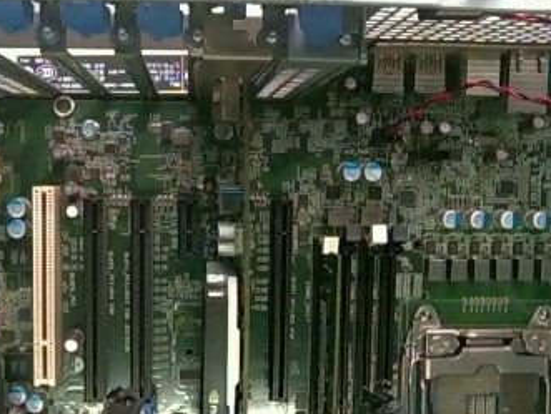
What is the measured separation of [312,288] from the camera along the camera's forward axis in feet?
0.975

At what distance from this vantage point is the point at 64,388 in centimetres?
28.5

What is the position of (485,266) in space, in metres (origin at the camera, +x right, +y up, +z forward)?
(0.093, -0.027, 0.301)

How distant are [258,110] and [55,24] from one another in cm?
12.9

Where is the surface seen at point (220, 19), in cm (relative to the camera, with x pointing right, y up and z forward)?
(-1.5, 5.2, 18.0)

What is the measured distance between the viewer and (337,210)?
0.963 ft

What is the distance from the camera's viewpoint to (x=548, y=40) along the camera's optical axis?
0.264m

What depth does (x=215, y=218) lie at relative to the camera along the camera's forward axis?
290 millimetres

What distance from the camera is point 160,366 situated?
0.955 feet

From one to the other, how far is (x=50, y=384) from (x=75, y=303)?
0.038 meters

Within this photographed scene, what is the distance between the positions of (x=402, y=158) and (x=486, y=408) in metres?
0.122

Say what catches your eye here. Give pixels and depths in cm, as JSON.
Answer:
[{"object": "empty CPU socket", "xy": [483, 399], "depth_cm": 30.9}, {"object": "gpu", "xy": [222, 364], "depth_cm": 22.4}]

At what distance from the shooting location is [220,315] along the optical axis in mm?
225

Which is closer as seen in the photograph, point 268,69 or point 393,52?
point 268,69

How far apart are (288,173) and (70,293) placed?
0.111m

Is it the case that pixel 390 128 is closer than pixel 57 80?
No

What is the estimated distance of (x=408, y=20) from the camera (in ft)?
0.746

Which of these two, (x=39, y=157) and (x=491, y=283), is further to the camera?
(x=491, y=283)
